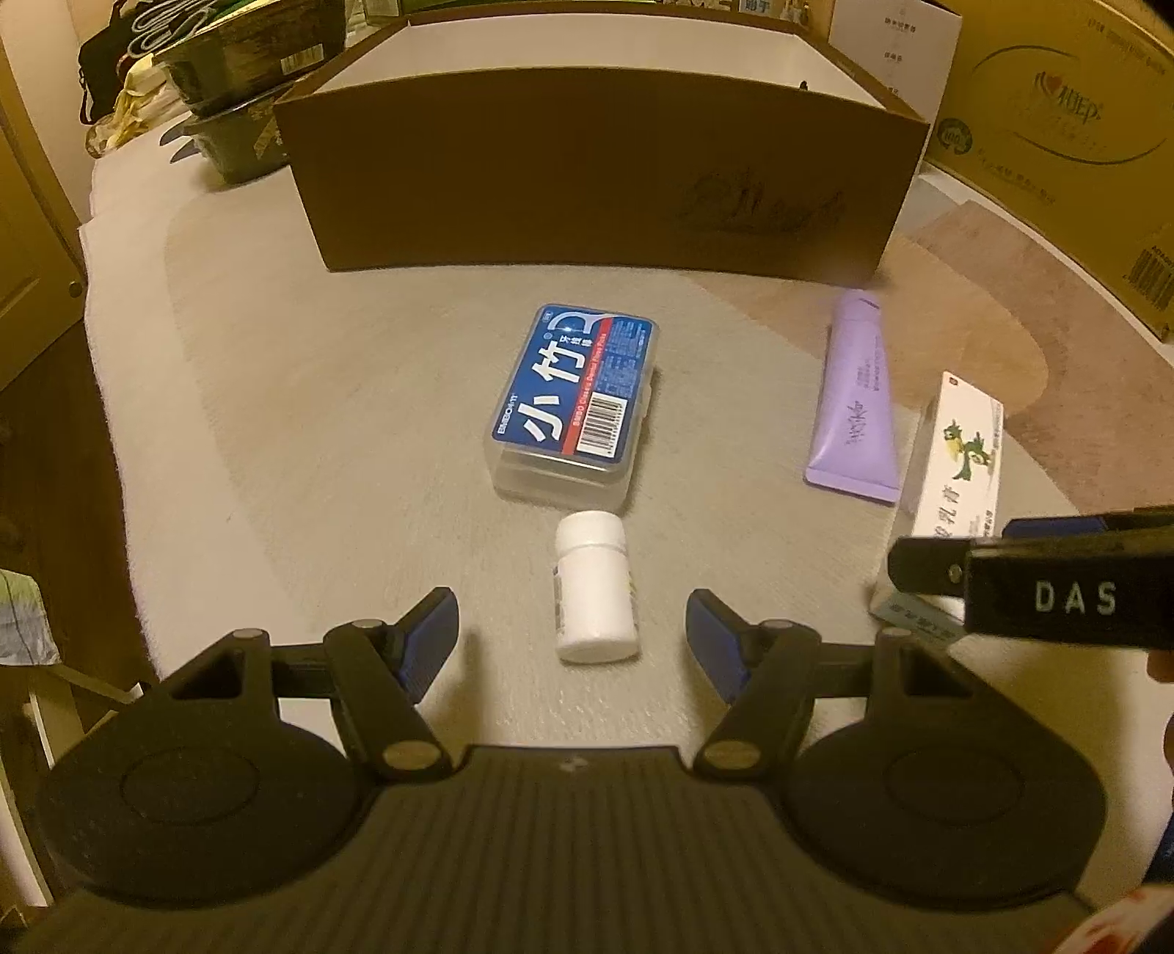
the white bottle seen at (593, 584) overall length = 5 cm
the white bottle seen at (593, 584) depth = 17 cm
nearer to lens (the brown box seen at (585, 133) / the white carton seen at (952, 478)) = the white carton
